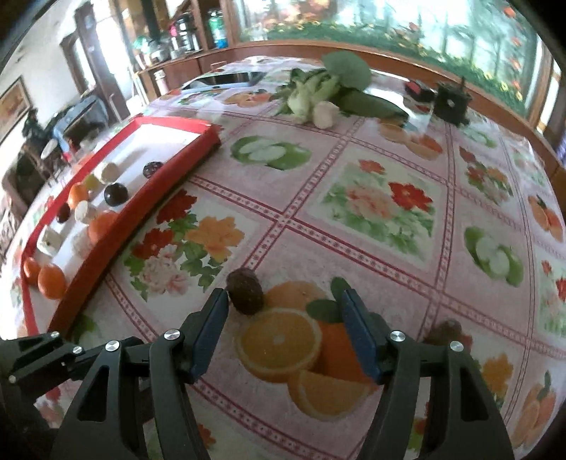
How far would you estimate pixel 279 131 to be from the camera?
0.721 feet

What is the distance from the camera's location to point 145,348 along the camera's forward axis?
6.8cm

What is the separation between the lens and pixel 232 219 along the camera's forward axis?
160 mm

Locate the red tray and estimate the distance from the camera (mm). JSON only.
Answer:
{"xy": [117, 226], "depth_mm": 137}

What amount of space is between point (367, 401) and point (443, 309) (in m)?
0.076

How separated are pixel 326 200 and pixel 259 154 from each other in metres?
0.085

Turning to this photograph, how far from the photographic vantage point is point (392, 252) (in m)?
0.134

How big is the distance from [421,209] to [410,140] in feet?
0.360

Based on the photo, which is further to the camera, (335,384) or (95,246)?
(95,246)

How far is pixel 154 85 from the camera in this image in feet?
4.505

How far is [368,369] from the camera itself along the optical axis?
0.068 meters

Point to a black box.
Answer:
(451,104)

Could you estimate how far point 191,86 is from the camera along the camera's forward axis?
351 mm

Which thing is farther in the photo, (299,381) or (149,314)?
(149,314)

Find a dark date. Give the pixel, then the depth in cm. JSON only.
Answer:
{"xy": [245, 291], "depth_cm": 11.6}

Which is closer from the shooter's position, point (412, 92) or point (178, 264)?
point (178, 264)

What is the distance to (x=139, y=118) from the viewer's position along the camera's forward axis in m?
0.251

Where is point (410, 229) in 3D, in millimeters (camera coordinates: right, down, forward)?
(97, -5, 143)

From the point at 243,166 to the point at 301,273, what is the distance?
0.382ft

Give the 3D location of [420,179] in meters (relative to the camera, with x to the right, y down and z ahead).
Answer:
(0.131, -0.053, 0.169)
